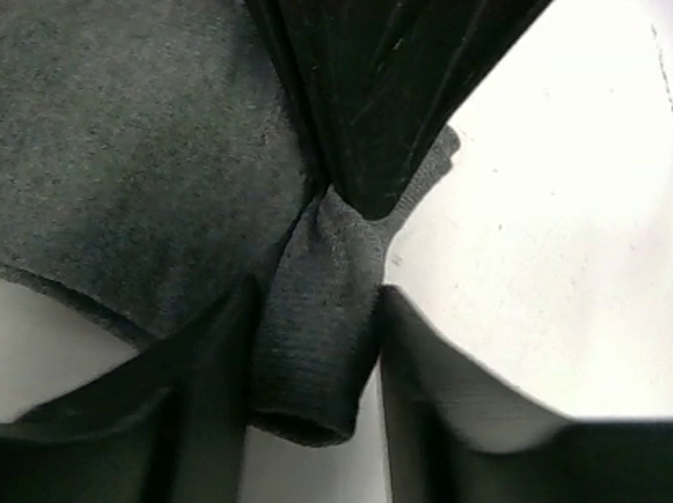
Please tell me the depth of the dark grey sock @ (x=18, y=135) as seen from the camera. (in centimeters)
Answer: roughly 13.5 cm
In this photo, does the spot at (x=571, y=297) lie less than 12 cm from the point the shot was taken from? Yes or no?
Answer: no
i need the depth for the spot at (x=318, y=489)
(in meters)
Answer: roughly 0.160 m
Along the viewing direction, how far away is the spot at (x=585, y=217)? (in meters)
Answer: roughly 0.234 m
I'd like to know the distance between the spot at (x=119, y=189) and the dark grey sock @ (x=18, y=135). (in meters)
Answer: roughly 0.023 m
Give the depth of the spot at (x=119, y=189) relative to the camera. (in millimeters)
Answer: roughly 142 mm
